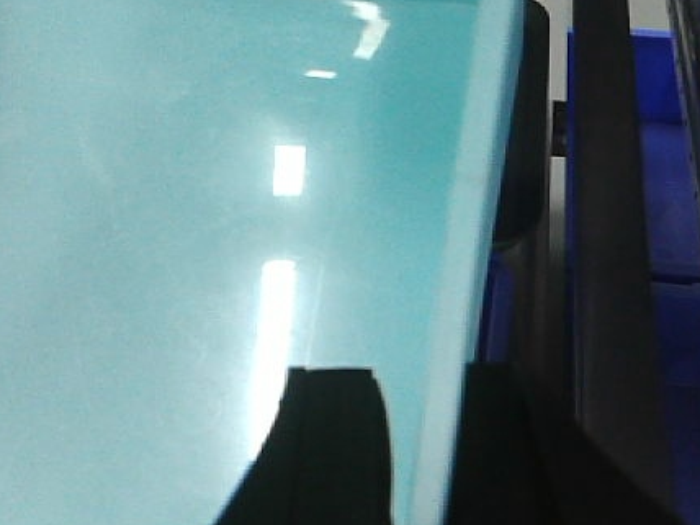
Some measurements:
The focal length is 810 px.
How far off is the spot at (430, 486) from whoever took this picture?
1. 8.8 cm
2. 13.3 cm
1

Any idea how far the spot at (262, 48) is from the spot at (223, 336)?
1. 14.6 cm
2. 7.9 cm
2

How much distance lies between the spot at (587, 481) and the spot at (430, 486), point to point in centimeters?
1.6 cm

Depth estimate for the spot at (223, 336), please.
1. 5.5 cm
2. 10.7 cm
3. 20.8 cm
3

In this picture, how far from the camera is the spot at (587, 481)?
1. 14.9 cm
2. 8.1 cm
2

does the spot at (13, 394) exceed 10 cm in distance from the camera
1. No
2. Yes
2

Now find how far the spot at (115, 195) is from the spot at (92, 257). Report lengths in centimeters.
1.7 cm

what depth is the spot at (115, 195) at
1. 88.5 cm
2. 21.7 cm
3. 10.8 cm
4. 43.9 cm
2

